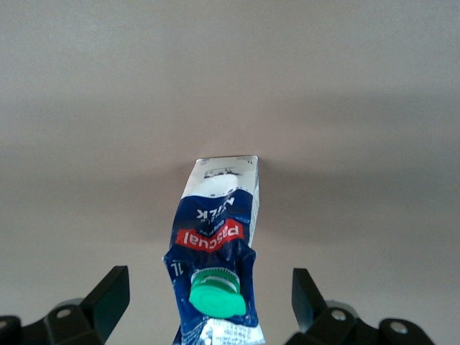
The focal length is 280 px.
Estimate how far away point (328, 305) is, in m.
0.12
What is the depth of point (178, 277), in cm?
17.1
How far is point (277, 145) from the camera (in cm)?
32.5
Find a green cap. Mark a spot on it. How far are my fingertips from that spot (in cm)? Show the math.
Where the fingertips would meet: at (213, 274), depth: about 16.4 cm
Green cap: at (216, 297), depth: about 16.2 cm
Forward = object depth - fingertip depth = 16.2 - 16.4 = -0.2 cm
Right of the fingertips: about 0.2 cm
Down from the fingertips: about 1.3 cm
Distance = sqrt(forward^2 + right^2 + down^2) = sqrt((-0.2)^2 + 0.2^2 + 1.3^2) = 1.3 cm
